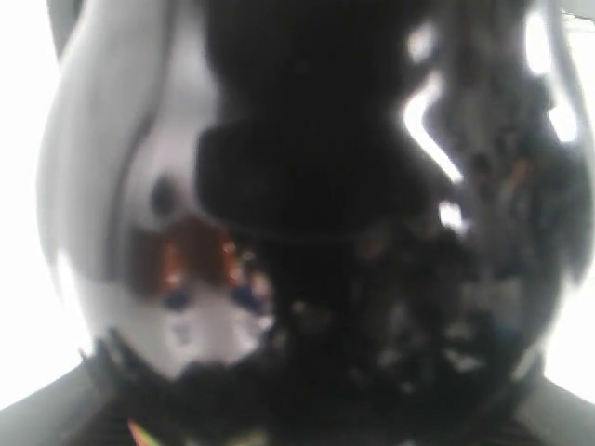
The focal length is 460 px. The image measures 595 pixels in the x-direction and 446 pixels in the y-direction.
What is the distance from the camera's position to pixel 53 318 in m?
0.365

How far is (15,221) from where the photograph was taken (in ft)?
1.648

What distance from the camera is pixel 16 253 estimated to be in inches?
17.59

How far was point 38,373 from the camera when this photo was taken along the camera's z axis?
31.6cm
